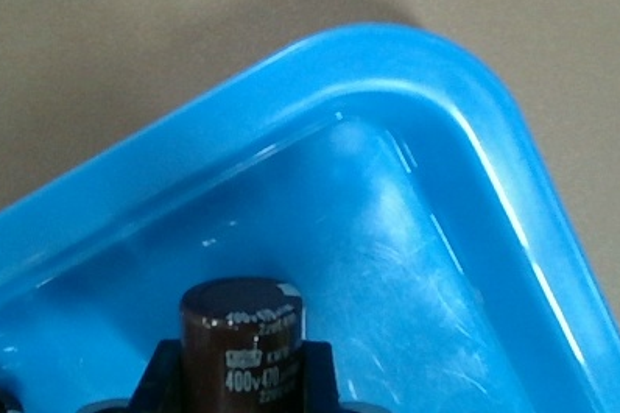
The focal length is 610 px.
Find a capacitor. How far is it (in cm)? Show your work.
Pixel: (243, 393)
Edge pixels: (184, 393), (301, 390)
Span in pixels = √((301 − 184)² + (393 − 390)²) = 117 px
Real span ≈ 2.7 cm
Distance = focal length × real span / span in pixels = 610 × 2.7 / 117 = 14.1 cm
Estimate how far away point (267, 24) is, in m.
0.150
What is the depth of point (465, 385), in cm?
17.6
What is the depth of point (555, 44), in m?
0.155
